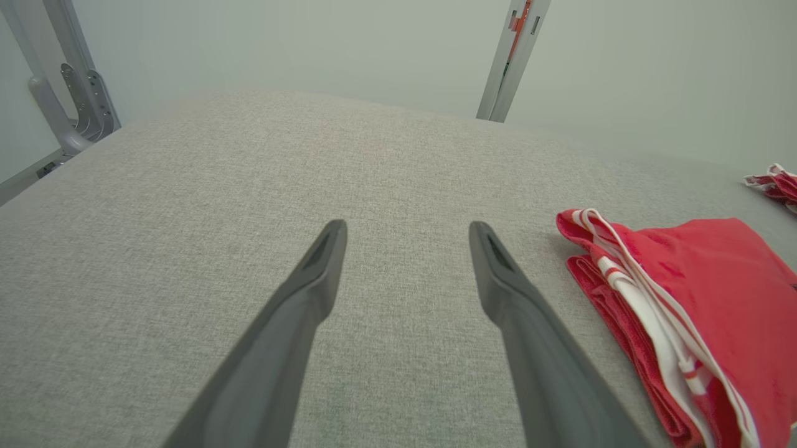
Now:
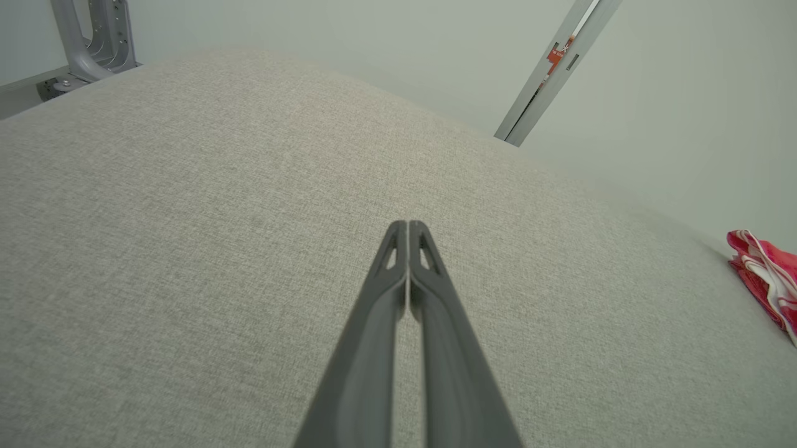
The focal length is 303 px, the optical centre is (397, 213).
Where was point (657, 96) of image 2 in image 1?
[629, 37]
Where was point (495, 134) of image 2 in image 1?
[478, 113]
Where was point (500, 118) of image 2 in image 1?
[479, 95]
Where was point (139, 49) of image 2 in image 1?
[122, 116]
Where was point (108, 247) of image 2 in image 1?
[99, 301]
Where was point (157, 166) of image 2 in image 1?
[136, 218]
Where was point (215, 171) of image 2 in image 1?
[190, 211]
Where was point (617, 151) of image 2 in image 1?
[603, 102]
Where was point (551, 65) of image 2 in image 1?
[515, 33]
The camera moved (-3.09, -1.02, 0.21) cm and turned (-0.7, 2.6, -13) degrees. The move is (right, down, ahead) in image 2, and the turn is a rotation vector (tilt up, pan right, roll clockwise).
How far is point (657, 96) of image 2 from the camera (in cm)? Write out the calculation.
Same point in image 1: (629, 37)
Lens distortion: too large to triangulate
Estimated depth: about 66.0 cm
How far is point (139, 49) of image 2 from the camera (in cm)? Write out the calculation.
Same point in image 1: (122, 116)
Lens distortion: too large to triangulate
Estimated depth: about 77.6 cm
